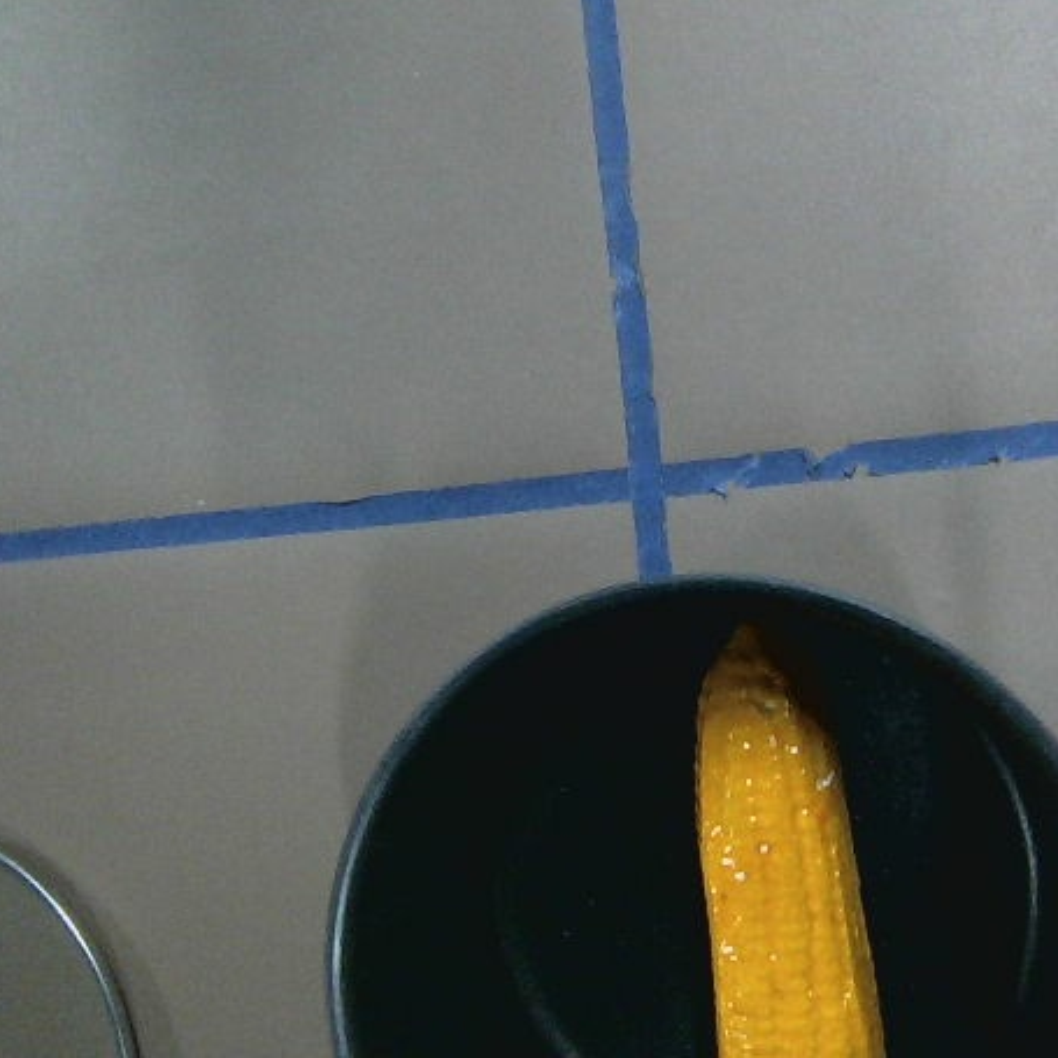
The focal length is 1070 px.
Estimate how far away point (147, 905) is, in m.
0.34
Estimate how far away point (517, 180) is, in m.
0.33
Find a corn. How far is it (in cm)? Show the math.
Pixel: (789, 952)
Opposite edges: (700, 852), (850, 838)
Size in pixels = sqrt((850 - 700)^2 + (852 - 838)^2) = 151 px
Actual size ≈ 3.7 cm
Depth = focal length * actual size / size in pixels = 1070 * 3.7 / 151 = 26.2 cm
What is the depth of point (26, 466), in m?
0.36
